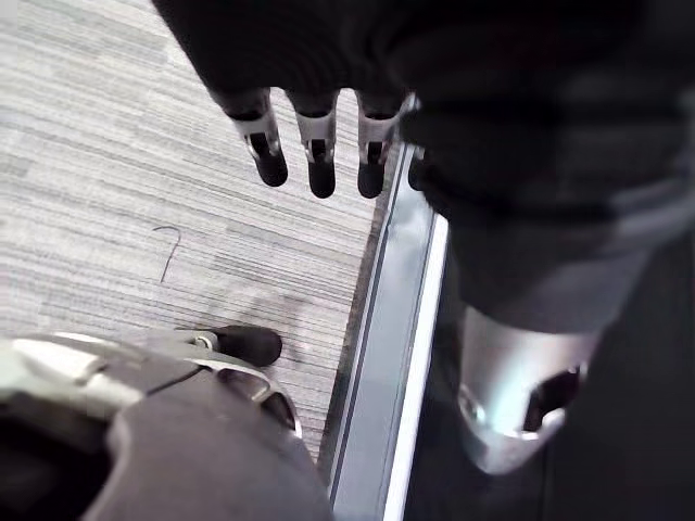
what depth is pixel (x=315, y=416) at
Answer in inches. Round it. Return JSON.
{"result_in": 22}

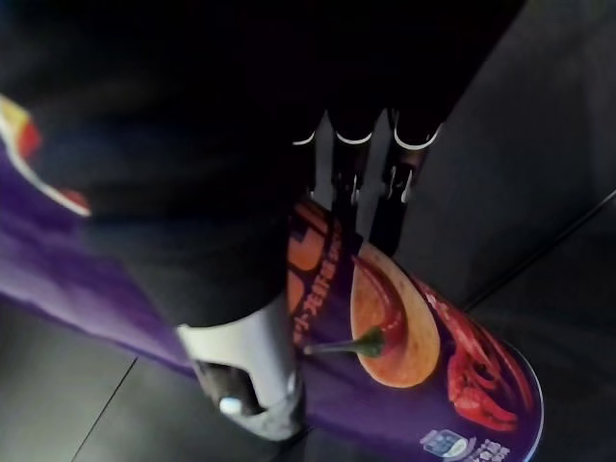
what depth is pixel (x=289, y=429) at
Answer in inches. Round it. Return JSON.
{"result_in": 3}

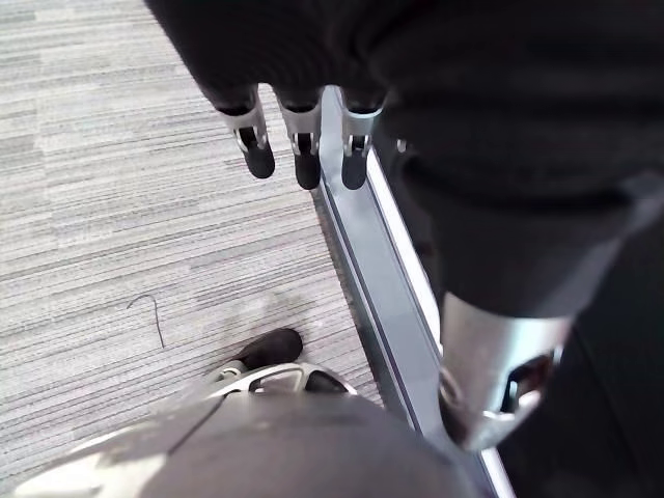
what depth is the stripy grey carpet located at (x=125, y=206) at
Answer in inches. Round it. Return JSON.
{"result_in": 23}

